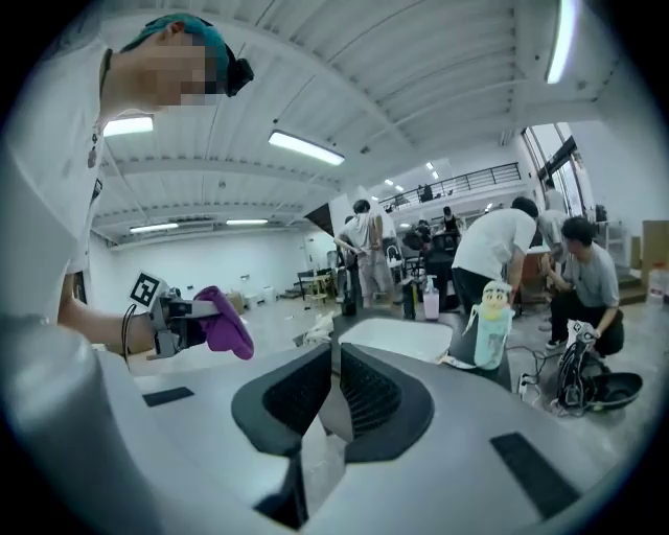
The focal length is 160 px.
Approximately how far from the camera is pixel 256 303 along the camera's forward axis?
490.4 centimetres

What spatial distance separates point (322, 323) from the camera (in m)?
0.69

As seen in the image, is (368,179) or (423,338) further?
(368,179)

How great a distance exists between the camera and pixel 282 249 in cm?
565.6

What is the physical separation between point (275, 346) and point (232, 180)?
9.914 feet

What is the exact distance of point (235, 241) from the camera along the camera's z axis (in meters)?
4.59

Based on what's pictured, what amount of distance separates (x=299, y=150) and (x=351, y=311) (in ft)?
6.79

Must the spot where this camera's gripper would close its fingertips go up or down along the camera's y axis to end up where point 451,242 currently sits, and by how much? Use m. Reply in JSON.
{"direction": "up", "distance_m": 0.295}

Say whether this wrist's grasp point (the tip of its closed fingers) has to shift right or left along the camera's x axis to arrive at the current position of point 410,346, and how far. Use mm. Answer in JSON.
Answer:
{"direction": "right", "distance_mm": 260}

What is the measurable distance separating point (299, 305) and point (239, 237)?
2988 mm

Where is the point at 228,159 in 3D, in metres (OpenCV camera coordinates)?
(-1.663, -1.649, 1.883)

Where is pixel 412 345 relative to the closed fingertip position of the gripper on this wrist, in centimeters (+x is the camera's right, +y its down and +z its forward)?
(27.0, 22.2, 38.0)

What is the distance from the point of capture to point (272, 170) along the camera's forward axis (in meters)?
2.46

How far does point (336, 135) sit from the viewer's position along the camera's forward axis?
1.98m

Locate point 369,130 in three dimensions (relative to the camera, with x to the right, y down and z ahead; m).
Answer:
(0.497, -2.052, 1.925)

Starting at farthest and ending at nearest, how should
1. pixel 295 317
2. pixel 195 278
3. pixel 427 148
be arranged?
pixel 195 278
pixel 295 317
pixel 427 148

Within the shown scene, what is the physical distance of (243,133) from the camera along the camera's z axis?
1497 millimetres

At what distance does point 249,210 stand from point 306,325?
10.607 feet

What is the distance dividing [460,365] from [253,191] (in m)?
4.08

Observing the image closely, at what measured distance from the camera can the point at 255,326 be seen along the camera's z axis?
3.08 meters

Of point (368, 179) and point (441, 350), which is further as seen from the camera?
point (368, 179)

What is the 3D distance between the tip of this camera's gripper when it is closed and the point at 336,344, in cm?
55.0

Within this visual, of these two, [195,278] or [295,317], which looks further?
[195,278]

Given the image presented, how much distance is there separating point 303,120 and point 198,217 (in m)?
3.75

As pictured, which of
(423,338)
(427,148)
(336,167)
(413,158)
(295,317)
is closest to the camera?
(423,338)

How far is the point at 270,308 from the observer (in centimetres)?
433.2

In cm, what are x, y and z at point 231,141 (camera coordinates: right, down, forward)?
(-140.4, -167.3, 156.0)
